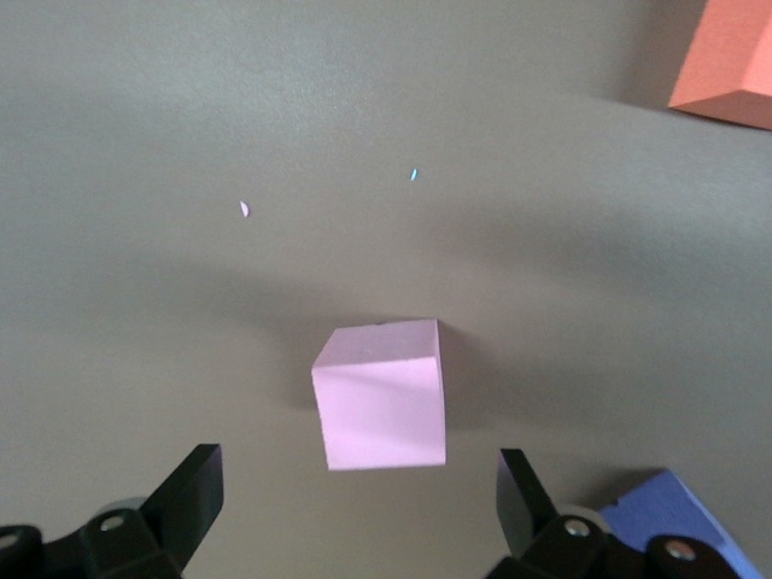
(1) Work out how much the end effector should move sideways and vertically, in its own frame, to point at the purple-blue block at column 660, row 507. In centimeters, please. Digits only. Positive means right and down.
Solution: [17.5, 7.7]
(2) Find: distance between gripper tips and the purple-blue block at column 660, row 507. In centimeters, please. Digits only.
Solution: 22.1
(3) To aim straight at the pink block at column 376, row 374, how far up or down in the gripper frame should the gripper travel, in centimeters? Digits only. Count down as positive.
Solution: -1.7
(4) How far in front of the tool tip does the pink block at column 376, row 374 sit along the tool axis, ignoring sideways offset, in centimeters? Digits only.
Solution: 6.8
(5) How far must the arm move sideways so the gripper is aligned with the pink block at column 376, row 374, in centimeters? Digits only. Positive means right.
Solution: 0.4
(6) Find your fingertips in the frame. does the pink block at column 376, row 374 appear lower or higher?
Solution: higher
